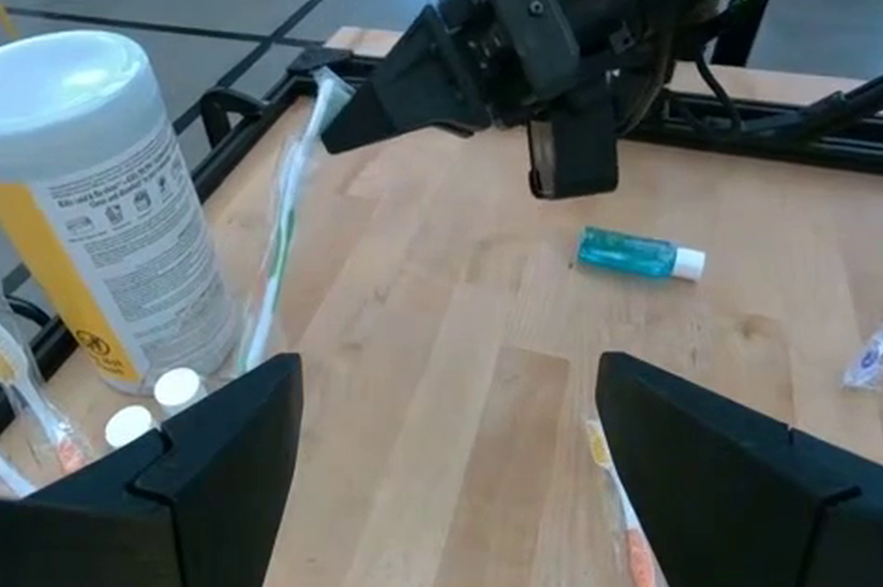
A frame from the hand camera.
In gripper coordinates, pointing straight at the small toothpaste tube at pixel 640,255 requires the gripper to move down.
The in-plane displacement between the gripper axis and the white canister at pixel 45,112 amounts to 16.9 cm left and 2.9 cm up.
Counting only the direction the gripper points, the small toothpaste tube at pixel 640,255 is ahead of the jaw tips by 33.3 cm.
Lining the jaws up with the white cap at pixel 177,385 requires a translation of 11.8 cm left and 10.3 cm down.
